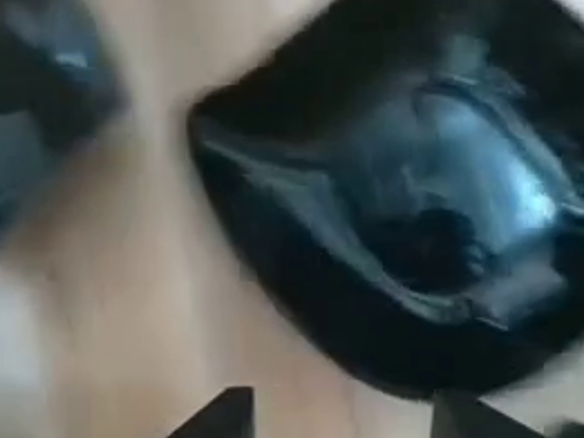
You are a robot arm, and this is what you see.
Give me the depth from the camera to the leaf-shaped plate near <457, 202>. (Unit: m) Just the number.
0.150
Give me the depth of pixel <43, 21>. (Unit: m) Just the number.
0.158
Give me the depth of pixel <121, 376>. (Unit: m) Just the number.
0.182
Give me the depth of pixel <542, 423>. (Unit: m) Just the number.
0.168
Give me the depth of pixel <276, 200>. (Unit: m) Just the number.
0.151
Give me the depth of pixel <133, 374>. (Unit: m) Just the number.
0.182
